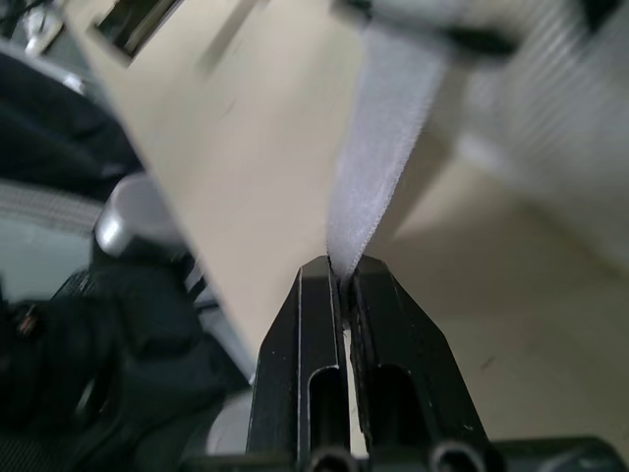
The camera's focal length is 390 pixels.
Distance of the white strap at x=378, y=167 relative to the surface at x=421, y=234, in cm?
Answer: around 2.0 cm
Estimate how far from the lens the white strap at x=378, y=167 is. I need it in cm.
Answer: around 9.6 cm
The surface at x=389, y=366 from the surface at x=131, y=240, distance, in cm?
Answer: around 29.7 cm
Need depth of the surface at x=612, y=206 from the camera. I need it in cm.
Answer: around 7.5 cm
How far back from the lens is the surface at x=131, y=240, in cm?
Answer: around 31.1 cm
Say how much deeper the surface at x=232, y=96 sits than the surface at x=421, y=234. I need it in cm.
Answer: around 4.7 cm
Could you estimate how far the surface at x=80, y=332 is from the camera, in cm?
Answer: around 22.7 cm
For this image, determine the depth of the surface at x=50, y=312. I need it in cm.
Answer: around 22.2 cm
